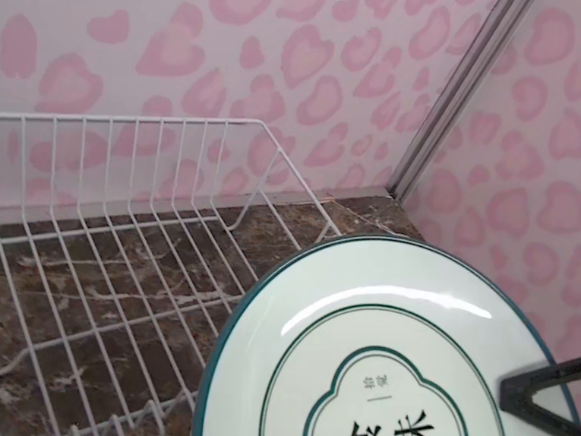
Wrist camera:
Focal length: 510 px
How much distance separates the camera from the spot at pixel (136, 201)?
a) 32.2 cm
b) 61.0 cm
b) 61.0 cm
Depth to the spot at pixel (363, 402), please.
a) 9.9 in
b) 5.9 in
a) 9.9 in
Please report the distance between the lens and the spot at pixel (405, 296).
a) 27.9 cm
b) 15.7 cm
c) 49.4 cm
a) 27.9 cm
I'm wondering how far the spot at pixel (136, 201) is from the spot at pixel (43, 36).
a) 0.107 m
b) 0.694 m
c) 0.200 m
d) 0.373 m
c) 0.200 m
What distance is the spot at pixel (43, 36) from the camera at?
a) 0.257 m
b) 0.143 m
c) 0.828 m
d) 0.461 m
d) 0.461 m
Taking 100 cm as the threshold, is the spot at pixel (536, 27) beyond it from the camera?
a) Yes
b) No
b) No
